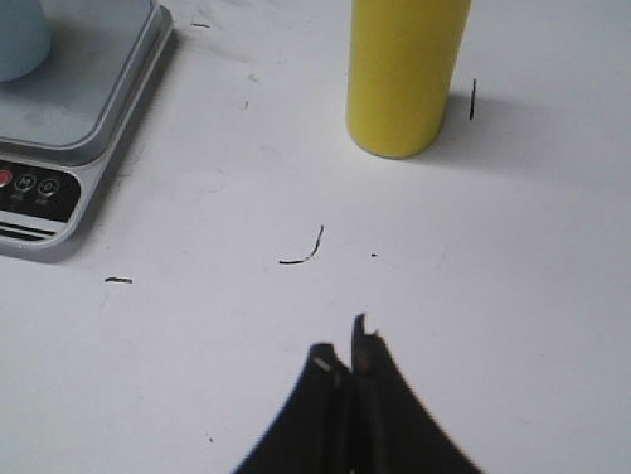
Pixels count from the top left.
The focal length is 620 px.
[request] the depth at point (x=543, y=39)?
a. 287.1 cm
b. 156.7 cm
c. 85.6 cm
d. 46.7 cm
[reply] d
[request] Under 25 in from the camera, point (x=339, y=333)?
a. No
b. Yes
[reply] b
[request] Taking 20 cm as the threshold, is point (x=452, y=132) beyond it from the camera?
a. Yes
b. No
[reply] a
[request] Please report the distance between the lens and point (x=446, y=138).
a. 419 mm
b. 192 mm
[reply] a
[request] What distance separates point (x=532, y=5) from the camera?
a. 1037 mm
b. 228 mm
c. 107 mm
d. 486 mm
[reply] d
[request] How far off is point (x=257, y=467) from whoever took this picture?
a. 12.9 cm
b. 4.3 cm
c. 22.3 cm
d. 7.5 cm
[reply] d
